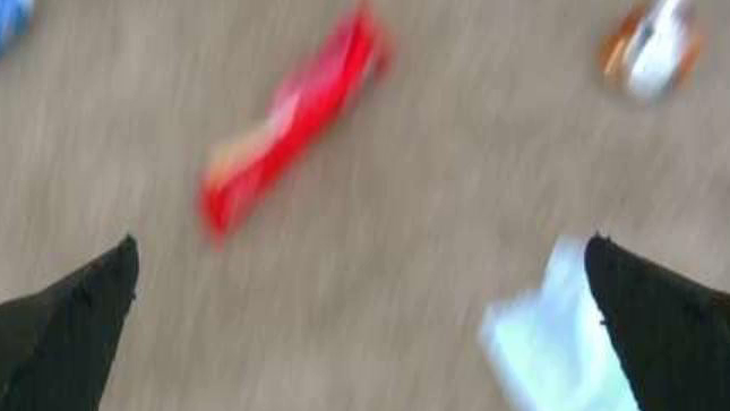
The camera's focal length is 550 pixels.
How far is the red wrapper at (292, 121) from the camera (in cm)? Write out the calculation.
Actual span ≈ 4.7 cm
Edges: (272, 102), (311, 139)
Apparent span = √((311 − 272)² + (139 − 102)²) = 54 px
Depth = focal length × actual span / apparent span = 550 × 4.7 / 54 = 47.9 cm
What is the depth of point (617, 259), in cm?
11.2
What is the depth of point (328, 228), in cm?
47.8
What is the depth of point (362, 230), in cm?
47.7
